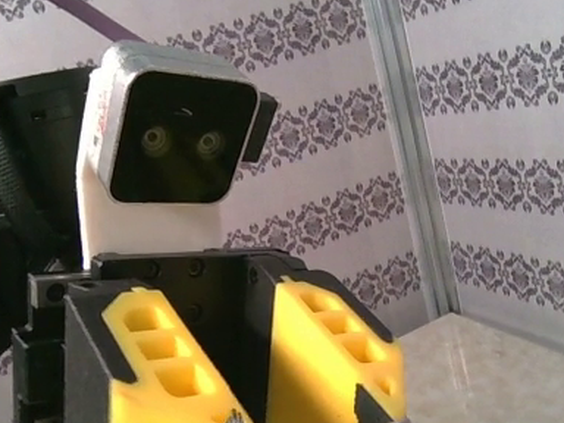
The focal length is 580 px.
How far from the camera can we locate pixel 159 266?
17.9 centimetres

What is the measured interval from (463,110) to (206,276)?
2.278 ft

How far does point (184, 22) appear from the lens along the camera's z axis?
0.76 meters

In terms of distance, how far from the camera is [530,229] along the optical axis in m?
0.77

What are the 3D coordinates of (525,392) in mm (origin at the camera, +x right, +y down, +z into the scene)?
(283, 212, 677)

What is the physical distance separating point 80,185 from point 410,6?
0.75 m

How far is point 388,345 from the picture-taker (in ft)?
0.54

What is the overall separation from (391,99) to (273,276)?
741 millimetres

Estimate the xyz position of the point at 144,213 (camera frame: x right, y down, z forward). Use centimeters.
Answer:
(-4.5, 0.1, 18.8)

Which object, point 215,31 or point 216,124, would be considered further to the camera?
point 215,31

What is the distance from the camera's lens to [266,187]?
0.83m

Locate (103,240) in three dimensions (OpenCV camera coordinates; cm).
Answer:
(-5.9, 0.9, 18.6)

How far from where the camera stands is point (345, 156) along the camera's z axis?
877mm

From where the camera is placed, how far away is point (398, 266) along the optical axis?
937 mm

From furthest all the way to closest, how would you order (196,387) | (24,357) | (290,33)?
(290,33)
(24,357)
(196,387)

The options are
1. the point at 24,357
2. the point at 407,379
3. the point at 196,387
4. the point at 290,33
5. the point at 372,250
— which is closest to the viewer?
the point at 196,387

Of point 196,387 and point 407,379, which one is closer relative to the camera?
point 196,387

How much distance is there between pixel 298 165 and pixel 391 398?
2.337 feet

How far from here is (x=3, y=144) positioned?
0.714 feet

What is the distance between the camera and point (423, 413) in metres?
0.69

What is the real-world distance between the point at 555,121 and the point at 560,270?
0.19 meters

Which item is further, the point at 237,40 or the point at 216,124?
the point at 237,40

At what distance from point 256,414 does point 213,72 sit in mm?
106
